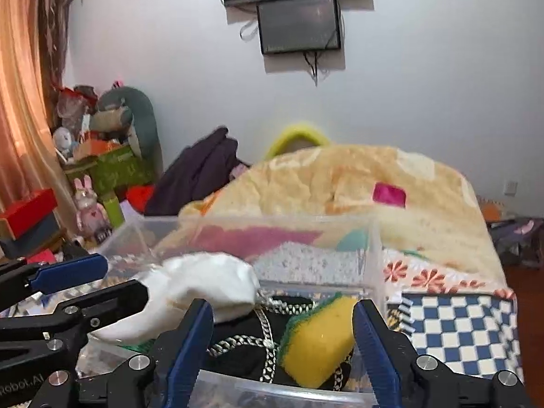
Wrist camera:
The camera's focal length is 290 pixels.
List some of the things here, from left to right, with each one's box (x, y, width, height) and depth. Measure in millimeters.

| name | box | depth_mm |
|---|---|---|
| pink bunny toy | [74, 175, 38, 69] | 966 |
| white cloth | [92, 253, 167, 91] | 192 |
| black cloth | [144, 126, 96, 90] | 894 |
| beige blanket | [180, 145, 325, 139] | 590 |
| black cloth | [203, 296, 148, 94] | 162 |
| silver metal chain | [207, 335, 68, 22] | 172 |
| silver metal chain | [255, 306, 22, 78] | 157 |
| silver metal chain | [259, 296, 57, 20] | 215 |
| yellow sponge | [278, 294, 79, 95] | 149 |

